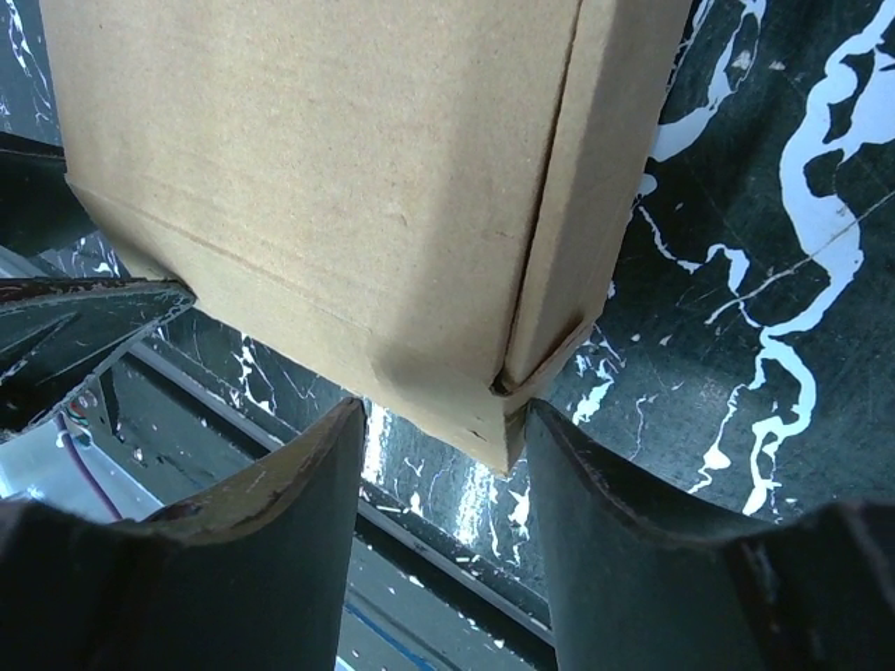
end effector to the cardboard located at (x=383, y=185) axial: 2 cm
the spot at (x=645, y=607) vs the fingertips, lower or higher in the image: lower
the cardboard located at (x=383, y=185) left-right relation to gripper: left
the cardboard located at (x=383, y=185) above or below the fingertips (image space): above
